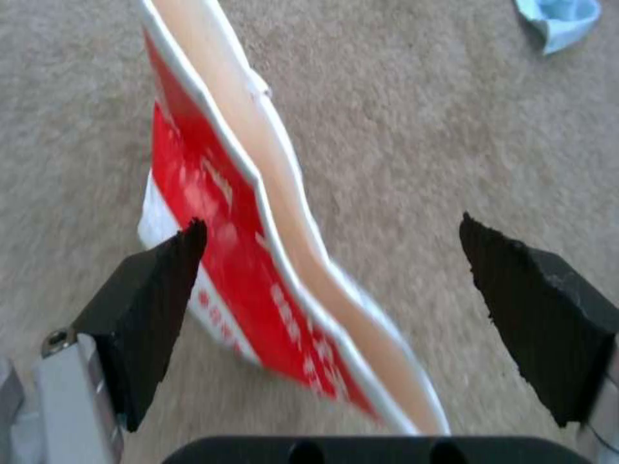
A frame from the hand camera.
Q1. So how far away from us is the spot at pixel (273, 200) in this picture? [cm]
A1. 9 centimetres

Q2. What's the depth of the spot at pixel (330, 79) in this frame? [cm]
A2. 22 centimetres

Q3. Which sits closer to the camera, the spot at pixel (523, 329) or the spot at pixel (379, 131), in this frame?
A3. the spot at pixel (523, 329)

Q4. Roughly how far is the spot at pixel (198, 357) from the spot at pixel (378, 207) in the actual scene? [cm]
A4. 14 centimetres

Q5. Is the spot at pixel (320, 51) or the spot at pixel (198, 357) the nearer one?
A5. the spot at pixel (198, 357)

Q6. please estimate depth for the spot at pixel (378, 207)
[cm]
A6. 22 centimetres

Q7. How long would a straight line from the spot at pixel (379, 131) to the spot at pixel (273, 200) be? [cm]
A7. 16 centimetres

